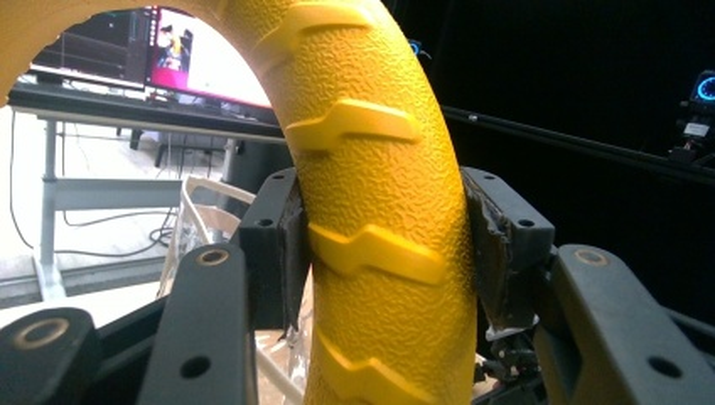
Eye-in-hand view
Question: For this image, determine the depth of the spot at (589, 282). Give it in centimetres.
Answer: Approx. 6.7 centimetres

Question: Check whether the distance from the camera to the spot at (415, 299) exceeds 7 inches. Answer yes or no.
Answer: No

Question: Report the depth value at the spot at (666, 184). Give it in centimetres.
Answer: Approx. 97.9 centimetres

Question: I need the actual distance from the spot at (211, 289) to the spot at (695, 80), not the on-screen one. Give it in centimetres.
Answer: Approx. 130.3 centimetres

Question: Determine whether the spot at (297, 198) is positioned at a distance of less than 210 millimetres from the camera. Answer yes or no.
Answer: Yes

